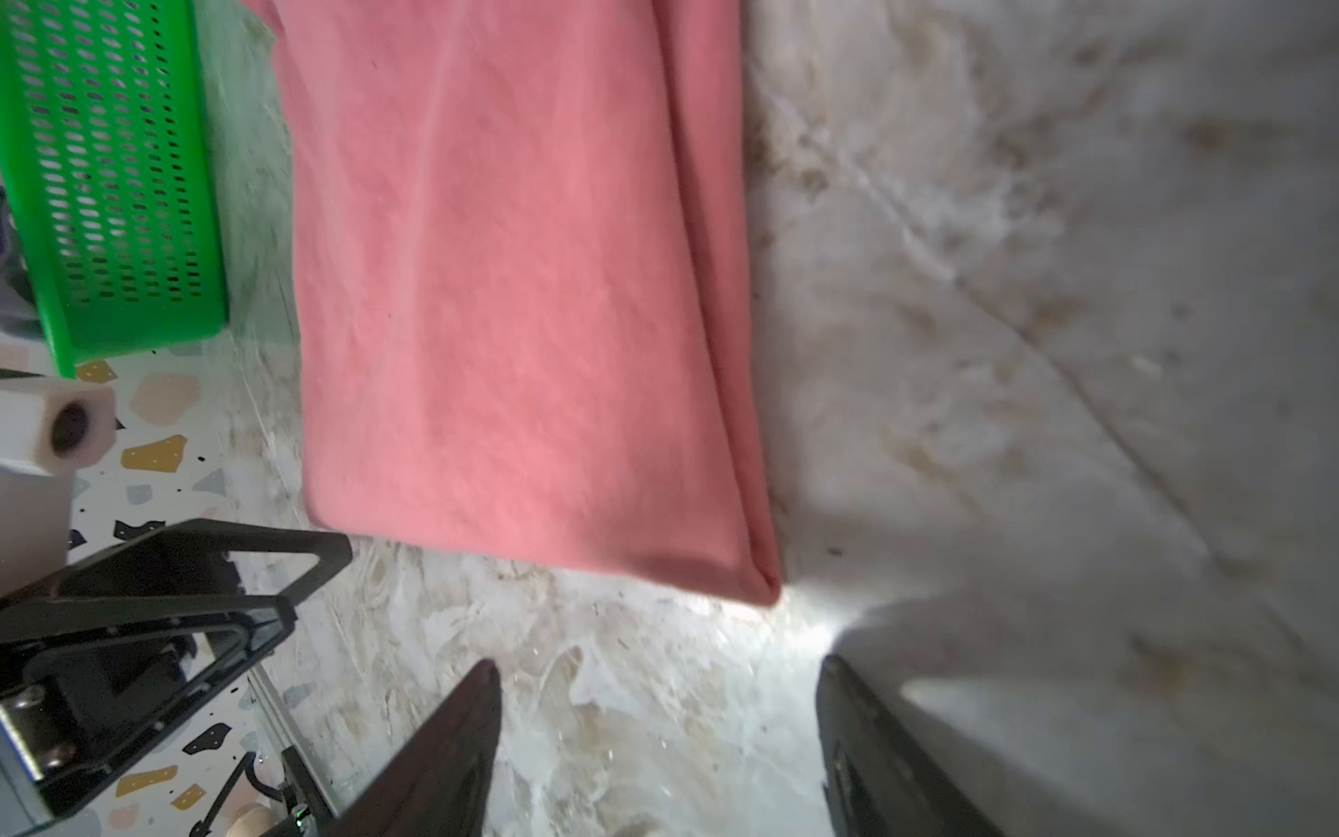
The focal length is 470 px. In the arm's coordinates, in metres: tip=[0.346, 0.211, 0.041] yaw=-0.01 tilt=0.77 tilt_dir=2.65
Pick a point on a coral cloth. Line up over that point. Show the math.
Coral cloth: pixel (523, 251)
Where the gripper would land: (716, 630)
Gap right in the picture ~ -0.040 m
Gap up in the picture ~ 0.083 m
Picture right, in the arm's axes = (cos(yaw), sin(yaw)) = (cos(-0.01), sin(-0.01)) = (1.000, -0.010)
Picture up, in the arm's axes = (-sin(yaw), cos(yaw)) = (0.010, 1.000)
Move = gap right * picture right + gap up * picture up = -0.040 * (1.000, -0.010) + 0.083 * (0.010, 1.000) = (-0.039, 0.083) m
Target = tip + move = (0.346, 0.211) + (-0.039, 0.083) = (0.307, 0.294) m
Length of the move = sqrt((-0.039)**2 + 0.083**2) = 0.092 m
Lined up before moving (within 0.02 m)? 0.092 >= 0.02, so no
